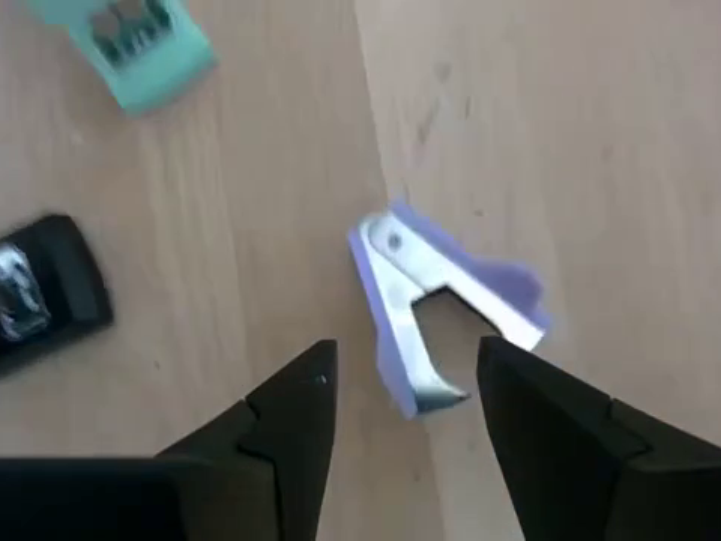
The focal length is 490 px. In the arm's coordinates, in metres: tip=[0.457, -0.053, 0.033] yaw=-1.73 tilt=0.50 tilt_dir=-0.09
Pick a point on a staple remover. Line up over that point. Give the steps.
Staple remover: pixel (398, 299)
Where the gripper would land: (402, 354)
Offset right in the picture ≈ -0.001 m
Offset up in the picture ≈ 0.014 m
Picture right, in the arm's axes = (cos(yaw), sin(yaw)) = (cos(-1.73), sin(-1.73)) = (-0.159, -0.987)
Picture up, in the arm's axes = (-sin(yaw), cos(yaw)) = (0.987, -0.159)
Move = offset right × picture right + offset up × picture up = -0.001 × (-0.159, -0.987) + 0.014 × (0.987, -0.159) = (0.014, -0.001) m
Goal = tip + move = (0.457, -0.053) + (0.014, -0.001) = (0.471, -0.054) m
Distance to move = √(0.014² + (-0.001)²) = 0.014 m
Lined up before moving (within 0.02 m)? 0.014 < 0.02, so yes
